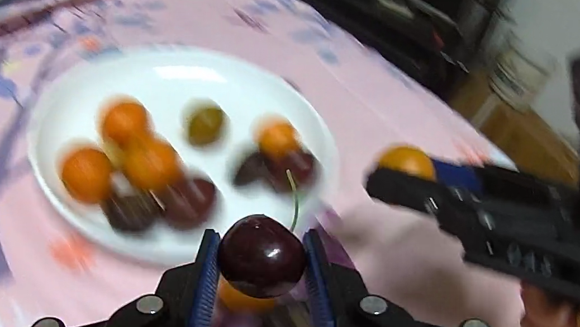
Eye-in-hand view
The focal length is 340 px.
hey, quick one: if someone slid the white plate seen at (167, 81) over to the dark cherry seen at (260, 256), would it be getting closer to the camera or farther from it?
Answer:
Closer.
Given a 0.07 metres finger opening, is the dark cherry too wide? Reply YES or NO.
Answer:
NO.
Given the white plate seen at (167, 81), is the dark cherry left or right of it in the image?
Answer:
Right.
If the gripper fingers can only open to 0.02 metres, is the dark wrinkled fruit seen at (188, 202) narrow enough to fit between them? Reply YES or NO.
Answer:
NO.
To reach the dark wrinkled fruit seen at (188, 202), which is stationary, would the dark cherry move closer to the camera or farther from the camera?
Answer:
Farther.
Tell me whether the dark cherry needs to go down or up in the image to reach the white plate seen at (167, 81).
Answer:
Up.
